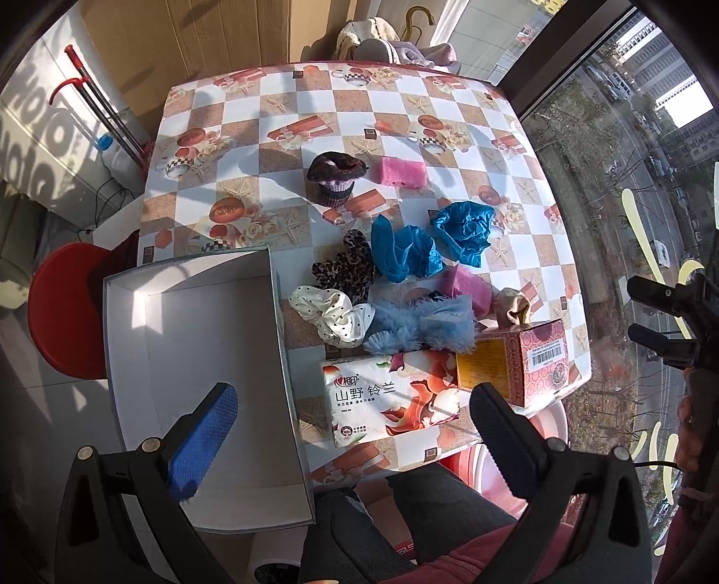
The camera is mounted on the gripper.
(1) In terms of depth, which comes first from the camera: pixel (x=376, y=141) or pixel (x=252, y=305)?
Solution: pixel (x=252, y=305)
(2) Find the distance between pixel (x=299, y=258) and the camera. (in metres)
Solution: roughly 0.371 meters
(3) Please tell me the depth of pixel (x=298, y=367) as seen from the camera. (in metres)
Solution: roughly 0.344 meters
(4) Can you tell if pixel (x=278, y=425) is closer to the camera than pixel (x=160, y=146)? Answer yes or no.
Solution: yes
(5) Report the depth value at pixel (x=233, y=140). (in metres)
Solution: roughly 0.393 meters
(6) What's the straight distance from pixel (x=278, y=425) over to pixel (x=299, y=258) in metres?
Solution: roughly 0.224 meters
